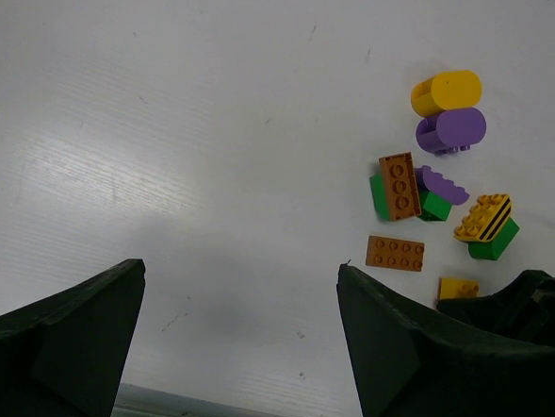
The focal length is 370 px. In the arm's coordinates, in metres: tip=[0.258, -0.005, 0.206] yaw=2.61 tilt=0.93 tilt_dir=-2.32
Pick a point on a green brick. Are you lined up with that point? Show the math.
Green brick: pixel (482, 251)
Spot straight below the gripper: (188, 250)
Offset right in the picture ≈ 0.317 m
Offset up in the picture ≈ -0.002 m
Picture right, in the arm's axes = (cos(yaw), sin(yaw)) = (cos(2.61), sin(2.61)) = (-0.862, 0.507)
Picture up, in the arm's axes = (-sin(yaw), cos(yaw)) = (-0.507, -0.862)
Move = offset right × picture right + offset up × picture up = 0.317 × (-0.862, 0.507) + (-0.002) × (-0.507, -0.862) = (-0.272, 0.162) m
New position = tip + move = (0.258, -0.005) + (-0.272, 0.162) = (-0.014, 0.157) m
Distance to move = √((-0.272)² + 0.162²) = 0.317 m
Lined up (within 0.02 m)? 0.317 ≥ 0.02, so no
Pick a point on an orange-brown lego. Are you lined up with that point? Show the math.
Orange-brown lego: pixel (386, 253)
Spot straight below the gripper: (188, 250)
Offset right in the picture ≈ 0.204 m
Offset up in the picture ≈ -0.003 m
Picture right, in the arm's axes = (cos(yaw), sin(yaw)) = (cos(2.61), sin(2.61)) = (-0.862, 0.507)
Picture up, in the arm's axes = (-sin(yaw), cos(yaw)) = (-0.507, -0.862)
Move = offset right × picture right + offset up × picture up = 0.204 × (-0.862, 0.507) + (-0.003) × (-0.507, -0.862) = (-0.174, 0.106) m
New position = tip + move = (0.258, -0.005) + (-0.174, 0.106) = (0.084, 0.101) m
Distance to move = √((-0.174)² + 0.106²) = 0.204 m
Lined up (within 0.02 m)? 0.204 ≥ 0.02, so no
